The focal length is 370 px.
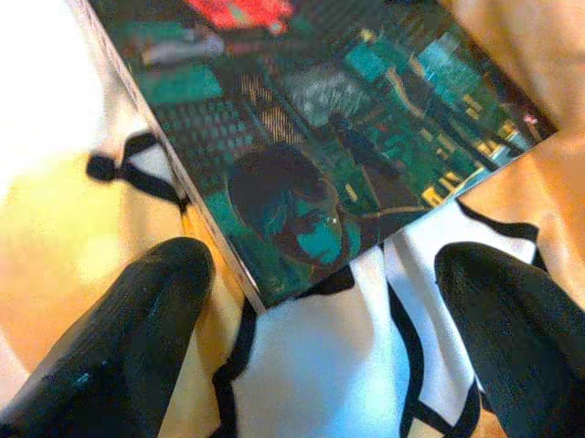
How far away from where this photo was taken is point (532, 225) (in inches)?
5.95

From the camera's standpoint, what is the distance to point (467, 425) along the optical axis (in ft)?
0.388

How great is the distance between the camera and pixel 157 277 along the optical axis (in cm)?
7.3

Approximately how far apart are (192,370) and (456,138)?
0.125m

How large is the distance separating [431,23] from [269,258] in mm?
139

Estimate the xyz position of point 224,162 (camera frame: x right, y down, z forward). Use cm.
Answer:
(-2.1, -1.7, 10.8)

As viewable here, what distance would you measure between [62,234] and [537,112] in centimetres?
19.0

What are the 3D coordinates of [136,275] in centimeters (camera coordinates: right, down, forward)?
(-3.2, 1.1, 7.4)

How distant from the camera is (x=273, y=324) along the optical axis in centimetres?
10.5

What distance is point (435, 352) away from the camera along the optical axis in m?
0.119

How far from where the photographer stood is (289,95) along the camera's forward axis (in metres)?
0.127

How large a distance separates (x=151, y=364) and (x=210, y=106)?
0.253ft

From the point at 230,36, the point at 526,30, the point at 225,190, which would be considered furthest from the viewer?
the point at 526,30

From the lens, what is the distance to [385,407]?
0.106 m

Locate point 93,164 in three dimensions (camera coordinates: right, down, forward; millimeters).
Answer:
(-59, -16, 107)

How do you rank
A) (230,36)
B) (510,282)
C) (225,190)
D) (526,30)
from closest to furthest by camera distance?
1. (510,282)
2. (225,190)
3. (230,36)
4. (526,30)

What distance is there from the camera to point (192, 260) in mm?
89

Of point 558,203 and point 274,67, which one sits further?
point 558,203

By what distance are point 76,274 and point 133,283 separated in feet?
0.109

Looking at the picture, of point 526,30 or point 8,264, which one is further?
point 526,30

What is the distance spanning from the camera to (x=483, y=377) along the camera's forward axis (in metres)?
0.083

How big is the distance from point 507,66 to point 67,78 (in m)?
0.178

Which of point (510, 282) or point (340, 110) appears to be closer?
point (510, 282)
